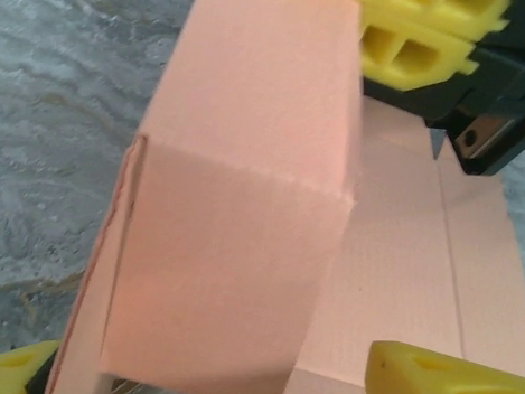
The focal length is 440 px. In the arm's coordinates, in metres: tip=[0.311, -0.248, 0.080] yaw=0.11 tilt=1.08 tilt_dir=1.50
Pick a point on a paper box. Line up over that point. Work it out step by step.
Paper box: pixel (244, 268)
Where the gripper would land: (222, 366)
Offset right in the picture ≈ -0.005 m (measured parallel to the ground, though from here the point appears right of the landing spot)
Offset up in the picture ≈ 0.011 m
Picture right, in the arm's axes = (cos(yaw), sin(yaw)) = (cos(0.11), sin(0.11)) = (0.994, 0.110)
Picture up, in the arm's axes = (-sin(yaw), cos(yaw)) = (-0.110, 0.994)
Move = offset right × picture right + offset up × picture up = -0.005 × (0.994, 0.110) + 0.011 × (-0.110, 0.994) = (-0.006, 0.010) m
New position = tip + move = (0.311, -0.248) + (-0.006, 0.010) = (0.305, -0.238) m
Distance to move = √((-0.006)² + 0.010²) = 0.012 m
Already lined up (within 0.02 m)? 0.012 < 0.02, so yes
